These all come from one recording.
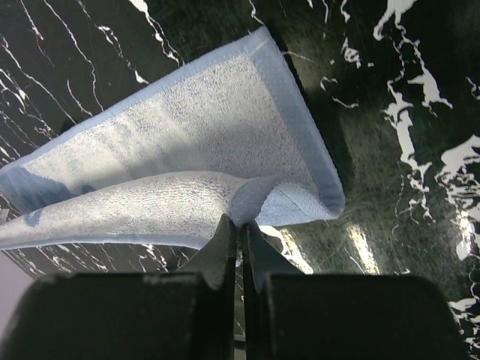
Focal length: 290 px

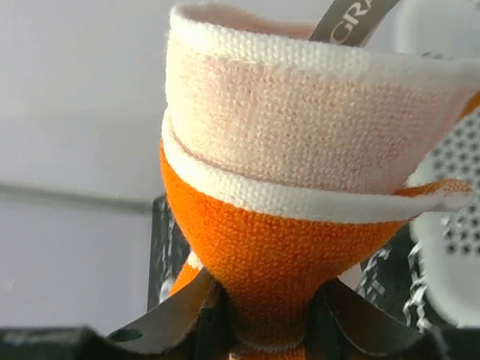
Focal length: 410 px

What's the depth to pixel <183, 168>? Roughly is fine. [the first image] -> 226 millimeters
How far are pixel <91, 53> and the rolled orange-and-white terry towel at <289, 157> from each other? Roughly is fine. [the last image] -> 396 millimeters
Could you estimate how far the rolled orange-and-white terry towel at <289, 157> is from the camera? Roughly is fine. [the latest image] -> 86 millimeters
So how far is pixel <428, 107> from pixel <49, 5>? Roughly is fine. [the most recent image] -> 365 millimeters
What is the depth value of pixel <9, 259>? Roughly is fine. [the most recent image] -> 857 millimeters
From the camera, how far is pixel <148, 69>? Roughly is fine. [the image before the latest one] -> 190 millimeters
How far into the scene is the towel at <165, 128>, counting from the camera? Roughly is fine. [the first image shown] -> 209 millimeters
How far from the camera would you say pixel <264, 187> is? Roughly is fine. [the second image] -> 88 millimeters
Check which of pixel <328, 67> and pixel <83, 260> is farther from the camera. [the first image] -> pixel <83, 260>
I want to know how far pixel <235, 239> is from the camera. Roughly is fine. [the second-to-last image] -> 110 millimeters
